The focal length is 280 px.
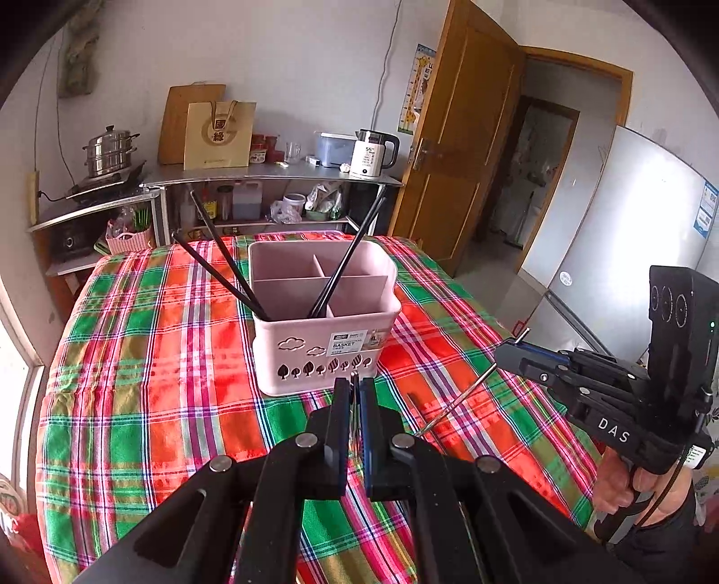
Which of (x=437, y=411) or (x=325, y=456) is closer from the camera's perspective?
(x=325, y=456)

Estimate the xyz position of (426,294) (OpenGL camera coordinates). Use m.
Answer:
(0.134, 0.038, -0.518)

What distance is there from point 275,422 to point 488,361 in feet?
1.089

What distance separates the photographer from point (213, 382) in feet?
0.919

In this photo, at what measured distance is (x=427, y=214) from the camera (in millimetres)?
1509

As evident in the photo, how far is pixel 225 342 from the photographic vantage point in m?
0.328

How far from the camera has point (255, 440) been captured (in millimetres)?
244

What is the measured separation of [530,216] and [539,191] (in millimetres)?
417

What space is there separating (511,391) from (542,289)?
2.657 metres

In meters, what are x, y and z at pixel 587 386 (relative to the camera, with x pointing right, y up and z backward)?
(0.131, -0.041, -0.112)

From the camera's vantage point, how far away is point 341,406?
0.307 feet

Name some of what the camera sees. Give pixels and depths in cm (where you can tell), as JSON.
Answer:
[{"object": "pink basket", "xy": [323, 332], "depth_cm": 25.8}, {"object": "thin metal rod", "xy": [353, 377]}]

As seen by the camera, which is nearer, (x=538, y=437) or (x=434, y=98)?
(x=538, y=437)

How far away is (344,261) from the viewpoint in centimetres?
26.1

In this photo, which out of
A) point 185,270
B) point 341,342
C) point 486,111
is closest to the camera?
point 341,342

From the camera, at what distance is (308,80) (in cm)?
107.4

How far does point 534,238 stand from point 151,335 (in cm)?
312.7

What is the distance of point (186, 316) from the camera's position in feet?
1.131
